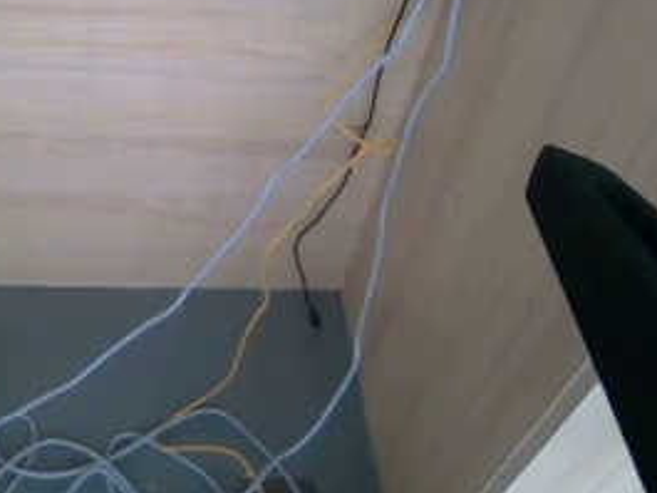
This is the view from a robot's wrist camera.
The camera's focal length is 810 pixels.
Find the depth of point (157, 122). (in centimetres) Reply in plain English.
Point (157, 122) appears at a camera distance of 96.1 centimetres.
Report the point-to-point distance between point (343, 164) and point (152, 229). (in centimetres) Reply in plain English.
Measured in 3D, the distance from point (343, 164) to point (152, 229) is 26.5 centimetres.
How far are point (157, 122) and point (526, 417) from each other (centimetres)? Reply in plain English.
The vector from point (157, 122) to point (526, 417) has a length of 50.3 centimetres.
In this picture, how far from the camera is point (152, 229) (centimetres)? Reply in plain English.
The camera sees point (152, 229) at a depth of 109.2 centimetres.
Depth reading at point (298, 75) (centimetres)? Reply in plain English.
The distance from the camera to point (298, 75) is 94.6 centimetres.
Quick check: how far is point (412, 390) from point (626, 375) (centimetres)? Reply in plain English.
The 3D distance between point (412, 390) and point (626, 375) comes to 89.7 centimetres.
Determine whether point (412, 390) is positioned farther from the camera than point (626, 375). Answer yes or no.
yes
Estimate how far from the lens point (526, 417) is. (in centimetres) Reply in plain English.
Point (526, 417) is at a depth of 77.1 centimetres.
